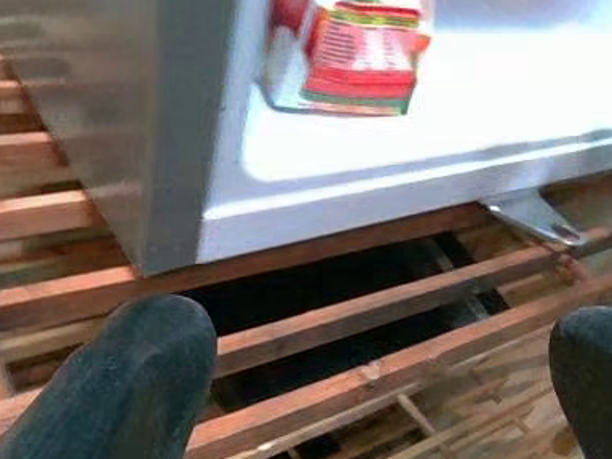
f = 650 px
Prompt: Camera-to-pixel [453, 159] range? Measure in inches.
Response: That's 11 inches.

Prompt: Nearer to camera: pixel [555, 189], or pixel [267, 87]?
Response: It's pixel [267, 87].

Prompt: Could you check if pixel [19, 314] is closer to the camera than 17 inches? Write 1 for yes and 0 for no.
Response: 1

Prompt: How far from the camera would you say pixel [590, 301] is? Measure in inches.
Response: Maybe 12 inches.

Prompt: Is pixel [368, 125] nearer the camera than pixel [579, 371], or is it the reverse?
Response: Pixel [579, 371] is in front.

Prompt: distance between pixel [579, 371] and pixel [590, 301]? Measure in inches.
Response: About 9 inches.

